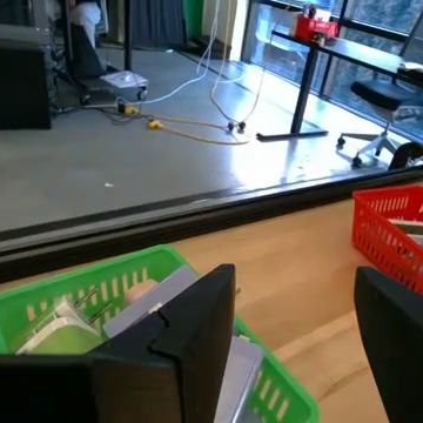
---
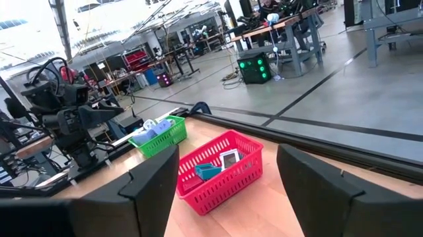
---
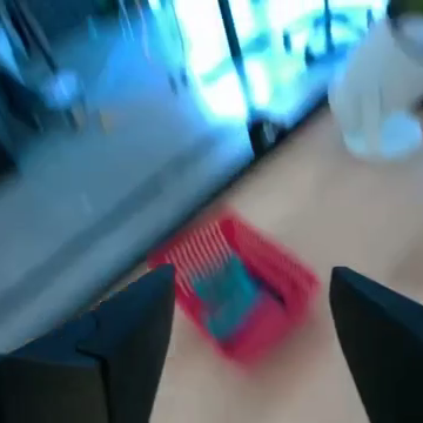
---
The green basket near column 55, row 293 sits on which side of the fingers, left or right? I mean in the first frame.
Left.
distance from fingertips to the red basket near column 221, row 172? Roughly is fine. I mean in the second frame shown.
I estimate 0.22 meters.
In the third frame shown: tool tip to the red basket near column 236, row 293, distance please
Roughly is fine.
0.28 meters in a straight line.
